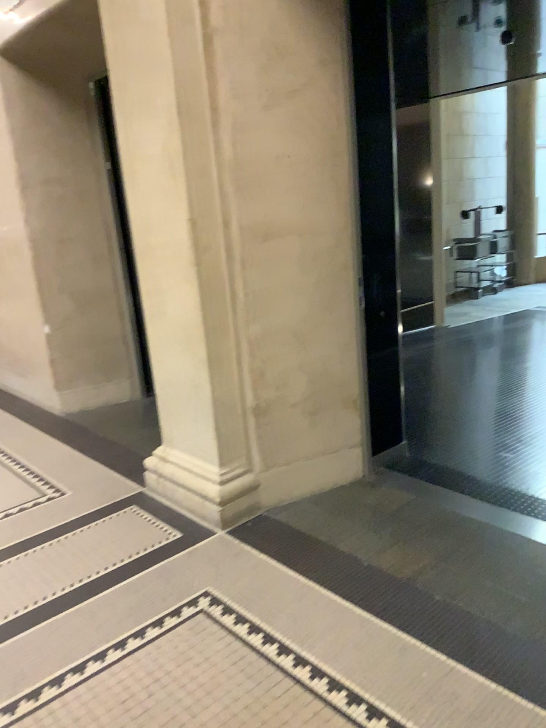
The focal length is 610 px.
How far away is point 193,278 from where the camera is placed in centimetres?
286

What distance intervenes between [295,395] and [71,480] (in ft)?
5.07

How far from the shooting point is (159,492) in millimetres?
3387

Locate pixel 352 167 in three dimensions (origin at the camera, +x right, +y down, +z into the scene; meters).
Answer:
(0.40, -0.93, 2.99)

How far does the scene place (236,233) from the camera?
2832mm

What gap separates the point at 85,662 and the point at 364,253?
2.19 metres

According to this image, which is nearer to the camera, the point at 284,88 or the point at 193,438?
the point at 284,88

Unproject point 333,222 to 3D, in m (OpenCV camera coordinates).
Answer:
(0.30, -0.66, 2.99)

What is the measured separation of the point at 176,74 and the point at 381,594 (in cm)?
230

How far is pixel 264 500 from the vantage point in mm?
3121

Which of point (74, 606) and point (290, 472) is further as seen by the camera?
point (290, 472)

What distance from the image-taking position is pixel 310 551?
8.81 feet

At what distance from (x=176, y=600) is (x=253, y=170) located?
74.1 inches

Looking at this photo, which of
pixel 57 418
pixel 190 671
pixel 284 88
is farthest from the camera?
pixel 57 418

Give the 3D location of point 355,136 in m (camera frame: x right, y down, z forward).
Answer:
(0.41, -1.07, 2.97)

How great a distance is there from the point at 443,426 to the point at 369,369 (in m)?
0.77

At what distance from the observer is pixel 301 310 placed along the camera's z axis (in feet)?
9.91

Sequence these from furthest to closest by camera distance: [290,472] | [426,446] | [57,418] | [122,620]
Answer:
[57,418], [426,446], [290,472], [122,620]

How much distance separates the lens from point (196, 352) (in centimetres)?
299

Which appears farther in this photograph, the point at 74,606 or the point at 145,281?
the point at 145,281

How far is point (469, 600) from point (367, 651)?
48 cm

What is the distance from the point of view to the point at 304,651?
6.87ft

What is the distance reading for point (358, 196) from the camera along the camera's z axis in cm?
304
